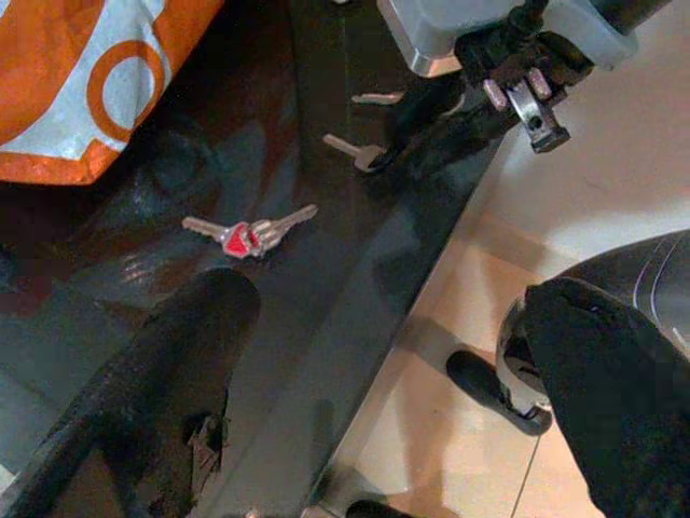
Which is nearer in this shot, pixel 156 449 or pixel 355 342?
pixel 156 449

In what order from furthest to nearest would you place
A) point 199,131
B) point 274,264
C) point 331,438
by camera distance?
point 199,131 → point 274,264 → point 331,438

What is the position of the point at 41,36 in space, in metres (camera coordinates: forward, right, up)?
(0.207, -0.146, 0.105)

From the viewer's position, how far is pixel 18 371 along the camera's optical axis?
227 mm

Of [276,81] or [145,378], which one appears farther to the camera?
[276,81]

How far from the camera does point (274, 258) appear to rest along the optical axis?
24.2 centimetres

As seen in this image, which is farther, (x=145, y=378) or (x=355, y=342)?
(x=355, y=342)

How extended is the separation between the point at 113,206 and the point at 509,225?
0.698 metres

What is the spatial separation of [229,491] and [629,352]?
18.6 centimetres

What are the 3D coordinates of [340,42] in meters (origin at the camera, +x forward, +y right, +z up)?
(0.306, -0.007, 0.151)

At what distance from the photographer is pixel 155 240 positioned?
253 mm

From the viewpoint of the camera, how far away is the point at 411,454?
81.1cm

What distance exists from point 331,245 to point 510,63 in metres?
0.134

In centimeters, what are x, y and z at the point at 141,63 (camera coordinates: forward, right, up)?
(25.8, -12.3, 11.6)

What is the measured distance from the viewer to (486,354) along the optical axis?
2.825 ft

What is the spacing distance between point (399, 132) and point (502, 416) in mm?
732

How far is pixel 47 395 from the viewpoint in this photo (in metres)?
0.221

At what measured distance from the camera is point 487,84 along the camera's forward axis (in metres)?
0.140

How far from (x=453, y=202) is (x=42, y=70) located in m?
0.220

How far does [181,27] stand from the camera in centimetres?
27.7

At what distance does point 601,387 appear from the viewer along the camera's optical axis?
0.075 meters

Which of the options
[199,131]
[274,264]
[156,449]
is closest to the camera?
[156,449]

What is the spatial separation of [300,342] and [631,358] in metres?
0.171
